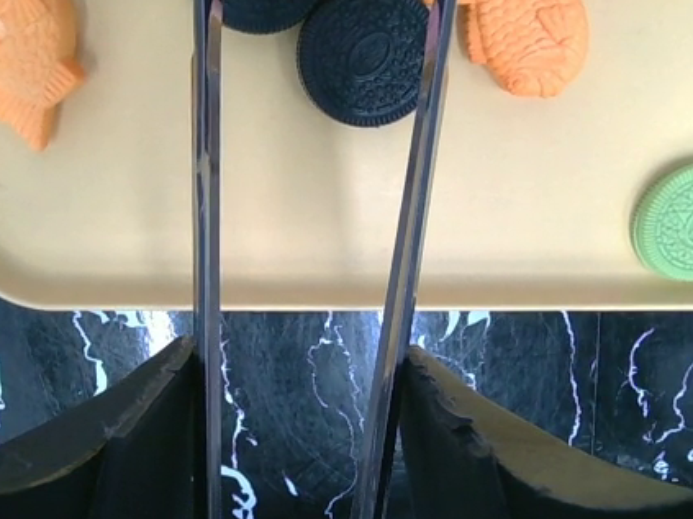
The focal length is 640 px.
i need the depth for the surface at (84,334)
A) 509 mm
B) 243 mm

B

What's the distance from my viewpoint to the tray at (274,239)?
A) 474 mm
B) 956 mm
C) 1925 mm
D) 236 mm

D

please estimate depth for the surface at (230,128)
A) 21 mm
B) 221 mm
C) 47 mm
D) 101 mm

B

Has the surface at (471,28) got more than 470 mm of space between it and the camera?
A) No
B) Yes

A

